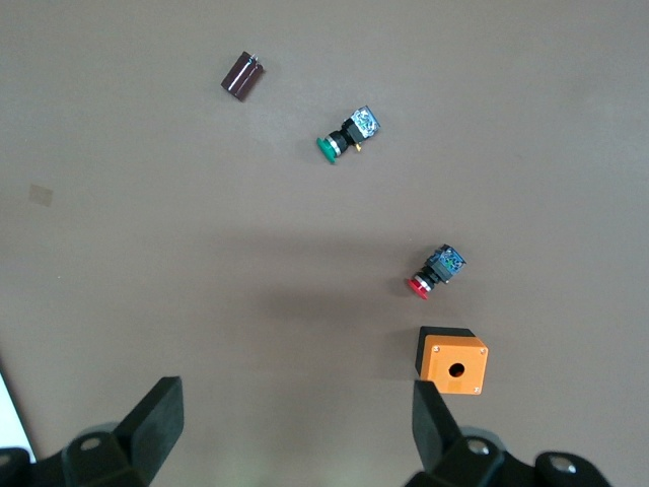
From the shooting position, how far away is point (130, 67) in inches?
19.59

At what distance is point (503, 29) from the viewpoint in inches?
19.59

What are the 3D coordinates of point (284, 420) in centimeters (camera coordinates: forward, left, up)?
(60.7, 6.6, -27.2)

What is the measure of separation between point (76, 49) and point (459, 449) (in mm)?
605

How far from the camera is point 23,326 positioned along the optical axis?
56.7 cm

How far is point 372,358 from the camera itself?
0.589 metres

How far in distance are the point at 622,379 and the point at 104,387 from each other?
79.5 centimetres

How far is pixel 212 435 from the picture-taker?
610 millimetres

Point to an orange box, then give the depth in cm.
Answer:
(451, 360), 52.5 cm

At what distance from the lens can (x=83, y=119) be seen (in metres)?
0.510

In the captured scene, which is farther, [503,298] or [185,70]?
[503,298]

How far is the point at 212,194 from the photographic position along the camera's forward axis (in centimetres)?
53.3

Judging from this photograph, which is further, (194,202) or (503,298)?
(503,298)

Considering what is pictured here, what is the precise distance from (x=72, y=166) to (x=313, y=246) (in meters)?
0.342

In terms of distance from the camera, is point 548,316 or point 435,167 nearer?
point 435,167

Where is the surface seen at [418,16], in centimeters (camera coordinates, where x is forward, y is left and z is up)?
(49.2, -11.5, 28.9)

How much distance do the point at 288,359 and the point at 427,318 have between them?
215 millimetres

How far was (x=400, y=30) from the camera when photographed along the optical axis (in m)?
0.495
